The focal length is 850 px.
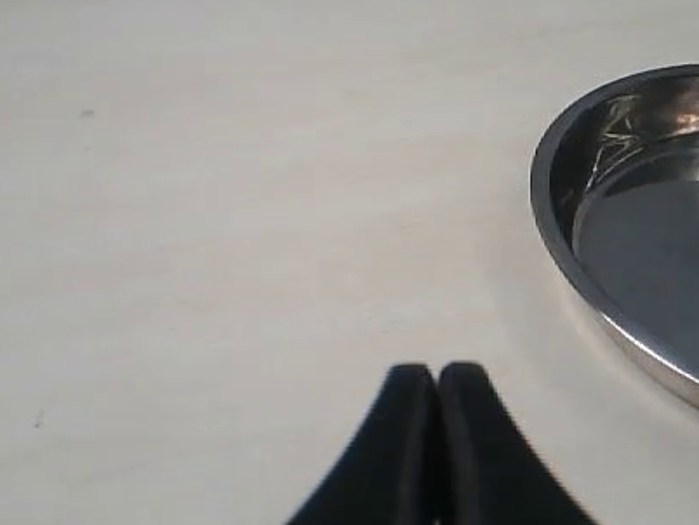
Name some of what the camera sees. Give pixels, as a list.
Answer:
- steel dish (687, 199)

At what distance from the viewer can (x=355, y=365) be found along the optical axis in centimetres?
34.2

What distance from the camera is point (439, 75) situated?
19.88 inches

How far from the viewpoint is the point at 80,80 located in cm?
51.2

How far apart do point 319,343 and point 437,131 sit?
0.535 feet

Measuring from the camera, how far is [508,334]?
35.0 cm

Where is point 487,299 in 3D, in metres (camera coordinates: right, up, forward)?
(0.059, -0.016, 0.365)

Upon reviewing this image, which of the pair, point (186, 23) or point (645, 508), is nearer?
point (645, 508)

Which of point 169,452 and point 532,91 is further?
point 532,91

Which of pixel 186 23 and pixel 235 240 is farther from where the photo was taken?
pixel 186 23

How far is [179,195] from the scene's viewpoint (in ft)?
1.400

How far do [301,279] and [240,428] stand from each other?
3.15 inches

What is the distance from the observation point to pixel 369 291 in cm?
37.2

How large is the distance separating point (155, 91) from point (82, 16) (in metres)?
0.115

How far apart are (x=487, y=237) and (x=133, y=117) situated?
0.214 metres

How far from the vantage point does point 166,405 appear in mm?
331

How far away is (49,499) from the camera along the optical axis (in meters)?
0.305

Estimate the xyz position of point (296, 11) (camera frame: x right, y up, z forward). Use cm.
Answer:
(-3.6, 17.0, 57.4)
